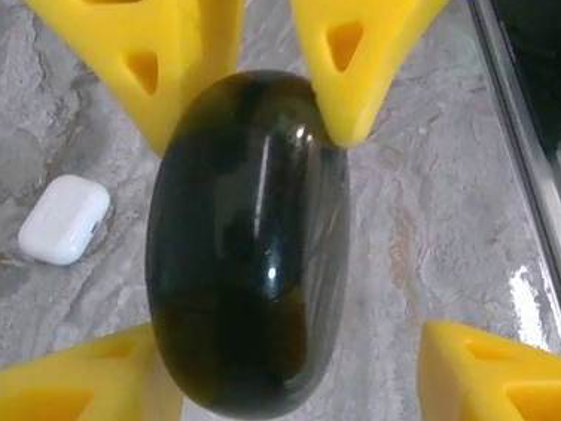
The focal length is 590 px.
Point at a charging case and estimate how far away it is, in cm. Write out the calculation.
Location: (64, 219)
Edge pixels: (41, 259), (86, 181)
Size in pixels = sqrt((86 - 41)^2 + (259 - 181)^2) = 90 px
Real size ≈ 5.6 cm
Depth = focal length * real size / size in pixels = 590 * 5.6 / 90 = 36.7 cm
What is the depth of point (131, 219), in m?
0.39
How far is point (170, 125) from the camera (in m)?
0.08
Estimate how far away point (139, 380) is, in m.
0.07
